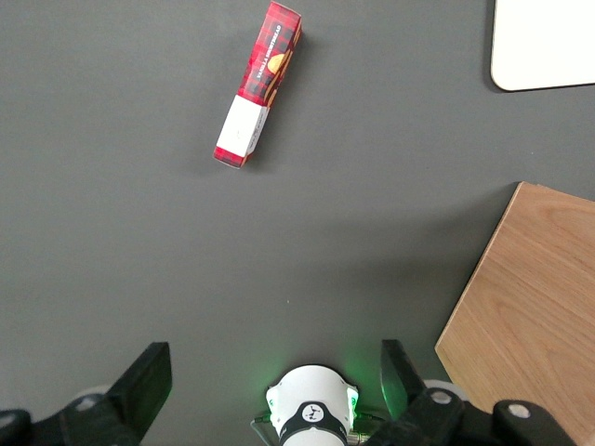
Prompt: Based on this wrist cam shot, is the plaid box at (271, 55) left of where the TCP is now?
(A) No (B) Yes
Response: B

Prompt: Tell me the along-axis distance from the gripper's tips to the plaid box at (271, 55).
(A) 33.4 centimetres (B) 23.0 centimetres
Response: A

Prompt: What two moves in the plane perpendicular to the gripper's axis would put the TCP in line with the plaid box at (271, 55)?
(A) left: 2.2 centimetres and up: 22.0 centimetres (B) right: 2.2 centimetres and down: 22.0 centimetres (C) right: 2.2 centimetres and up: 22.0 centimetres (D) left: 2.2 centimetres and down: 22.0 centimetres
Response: A

